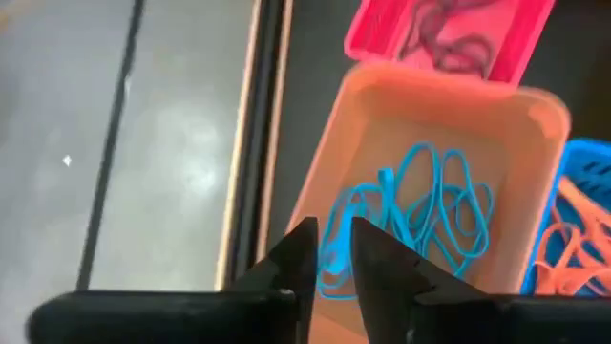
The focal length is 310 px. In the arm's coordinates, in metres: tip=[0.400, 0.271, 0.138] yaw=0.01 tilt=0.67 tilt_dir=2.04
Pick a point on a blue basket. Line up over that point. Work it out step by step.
Blue basket: at (586, 156)
Where the gripper would land: (383, 240)
Offset right in the image ≈ 0.118 m
Offset up in the image ≈ 0.043 m
Image right, in the arm's axes = (cos(yaw), sin(yaw)) = (cos(0.01), sin(0.01)) = (1.000, 0.010)
Image up, in the arm's axes = (-sin(yaw), cos(yaw)) = (-0.010, 1.000)
Move = offset right * image right + offset up * image up = 0.118 * (1.000, 0.010) + 0.043 * (-0.010, 1.000) = (0.118, 0.044) m
Goal = tip + move = (0.400, 0.271) + (0.118, 0.044) = (0.518, 0.315) m
Distance to move = sqrt(0.118^2 + 0.044^2) = 0.126 m
Lined up before moving (within 0.02 m)? 0.126 >= 0.02, so no
